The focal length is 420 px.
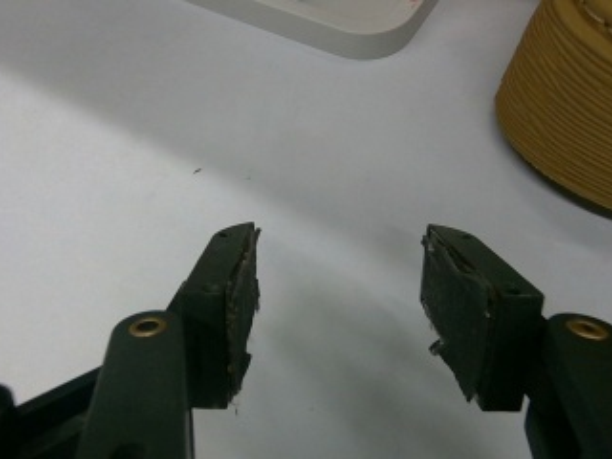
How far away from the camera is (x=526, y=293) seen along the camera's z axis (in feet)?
0.218

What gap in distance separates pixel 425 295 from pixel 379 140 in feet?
0.225

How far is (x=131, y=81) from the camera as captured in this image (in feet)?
0.556

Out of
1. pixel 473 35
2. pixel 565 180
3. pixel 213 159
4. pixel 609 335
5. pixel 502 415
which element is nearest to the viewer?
pixel 609 335

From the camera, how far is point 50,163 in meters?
0.150

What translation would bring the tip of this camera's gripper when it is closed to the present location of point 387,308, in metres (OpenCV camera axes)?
(0.015, 0.017, 0.008)

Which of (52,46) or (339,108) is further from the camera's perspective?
(52,46)

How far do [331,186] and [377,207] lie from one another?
0.056ft

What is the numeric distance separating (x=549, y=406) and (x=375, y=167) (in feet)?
0.312

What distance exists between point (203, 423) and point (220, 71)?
0.431 ft

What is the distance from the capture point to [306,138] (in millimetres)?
151

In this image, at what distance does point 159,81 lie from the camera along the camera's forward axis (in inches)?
6.63

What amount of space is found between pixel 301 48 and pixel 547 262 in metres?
0.125

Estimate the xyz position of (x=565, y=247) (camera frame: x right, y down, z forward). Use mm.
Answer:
(79, 6, 127)

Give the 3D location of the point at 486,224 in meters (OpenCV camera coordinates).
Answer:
(0.057, -0.002, 0.132)

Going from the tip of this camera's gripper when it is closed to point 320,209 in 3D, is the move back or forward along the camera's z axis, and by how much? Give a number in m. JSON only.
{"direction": "forward", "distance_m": 0.025}

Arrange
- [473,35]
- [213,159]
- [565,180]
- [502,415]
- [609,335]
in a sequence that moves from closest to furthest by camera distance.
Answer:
1. [609,335]
2. [502,415]
3. [565,180]
4. [213,159]
5. [473,35]

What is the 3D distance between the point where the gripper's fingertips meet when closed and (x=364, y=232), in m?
0.023

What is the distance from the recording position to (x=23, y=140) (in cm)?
15.6

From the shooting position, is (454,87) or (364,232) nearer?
(364,232)

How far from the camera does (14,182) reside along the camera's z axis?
0.147 m

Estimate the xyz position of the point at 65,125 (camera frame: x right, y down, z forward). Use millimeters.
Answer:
(-93, -40, 159)

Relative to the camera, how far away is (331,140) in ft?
0.493

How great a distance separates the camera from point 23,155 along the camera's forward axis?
0.153 metres

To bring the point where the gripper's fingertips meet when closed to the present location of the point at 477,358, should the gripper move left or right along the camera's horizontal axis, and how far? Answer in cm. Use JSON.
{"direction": "right", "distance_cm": 2.1}

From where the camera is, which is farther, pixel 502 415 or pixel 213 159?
pixel 213 159

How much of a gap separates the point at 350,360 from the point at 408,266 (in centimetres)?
3.3
